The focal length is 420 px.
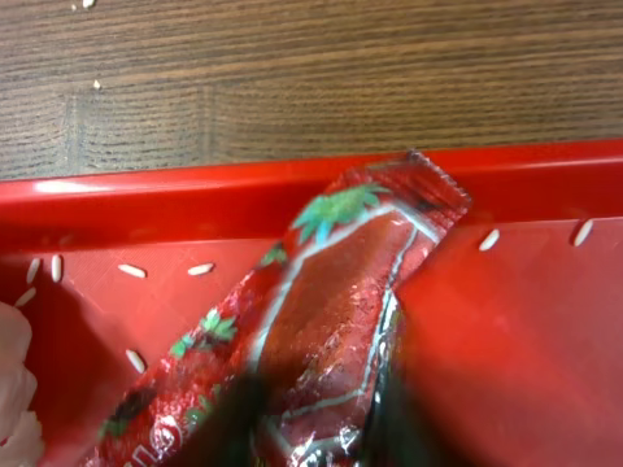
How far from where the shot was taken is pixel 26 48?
0.388 feet

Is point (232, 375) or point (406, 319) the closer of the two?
point (232, 375)

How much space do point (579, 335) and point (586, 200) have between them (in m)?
0.032

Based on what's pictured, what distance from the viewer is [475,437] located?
99mm

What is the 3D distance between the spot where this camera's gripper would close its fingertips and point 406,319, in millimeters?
25

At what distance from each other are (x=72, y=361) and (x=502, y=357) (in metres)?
0.107

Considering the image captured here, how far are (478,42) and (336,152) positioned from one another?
0.046 m

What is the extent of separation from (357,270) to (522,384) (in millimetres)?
54

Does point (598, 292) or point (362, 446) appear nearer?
point (362, 446)

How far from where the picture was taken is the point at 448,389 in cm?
10.0

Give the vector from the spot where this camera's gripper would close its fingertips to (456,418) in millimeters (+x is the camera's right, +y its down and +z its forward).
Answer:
(33, 10, 4)

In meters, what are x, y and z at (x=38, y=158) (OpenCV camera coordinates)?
(-0.074, -0.020, 0.116)

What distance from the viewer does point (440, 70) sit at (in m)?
0.106

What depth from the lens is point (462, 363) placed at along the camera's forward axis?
3.92 inches

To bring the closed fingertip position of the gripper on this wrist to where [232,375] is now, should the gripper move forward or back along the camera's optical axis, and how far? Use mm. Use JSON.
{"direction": "back", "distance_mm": 17}

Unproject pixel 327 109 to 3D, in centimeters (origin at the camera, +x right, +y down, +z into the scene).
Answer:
(0.4, -3.2, 10.9)

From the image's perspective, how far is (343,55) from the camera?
109 mm

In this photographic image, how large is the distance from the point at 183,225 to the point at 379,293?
5.0cm

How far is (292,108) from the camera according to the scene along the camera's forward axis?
11.0 centimetres

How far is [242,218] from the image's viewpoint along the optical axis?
9.9 centimetres

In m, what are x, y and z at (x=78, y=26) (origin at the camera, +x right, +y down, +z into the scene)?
(-0.064, -0.057, 0.117)

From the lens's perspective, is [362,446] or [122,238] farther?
[122,238]

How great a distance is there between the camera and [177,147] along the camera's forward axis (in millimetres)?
112

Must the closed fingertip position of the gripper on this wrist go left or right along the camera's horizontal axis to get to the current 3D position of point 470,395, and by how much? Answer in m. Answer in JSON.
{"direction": "right", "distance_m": 0.036}

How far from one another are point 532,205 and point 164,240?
0.292 ft
